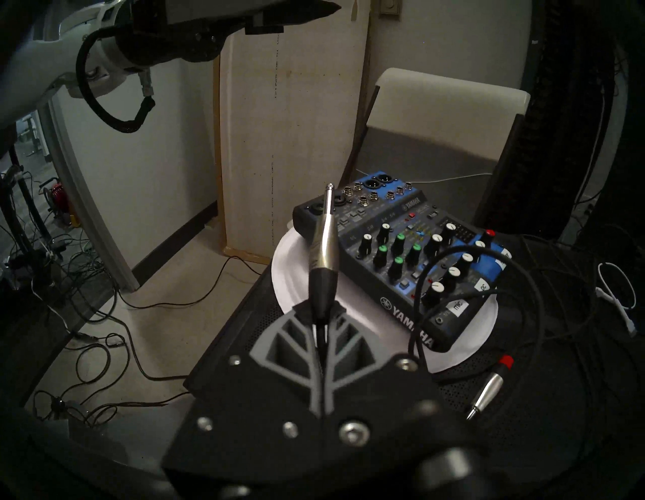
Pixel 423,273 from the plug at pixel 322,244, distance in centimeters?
around 11.8 cm
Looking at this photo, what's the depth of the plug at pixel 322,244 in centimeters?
around 12.5 cm
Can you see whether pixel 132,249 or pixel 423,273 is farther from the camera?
pixel 132,249
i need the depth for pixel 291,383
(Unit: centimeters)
around 6.9 cm
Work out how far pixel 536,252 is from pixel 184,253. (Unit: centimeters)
around 140.8 cm
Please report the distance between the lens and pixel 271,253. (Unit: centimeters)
around 126.3 cm
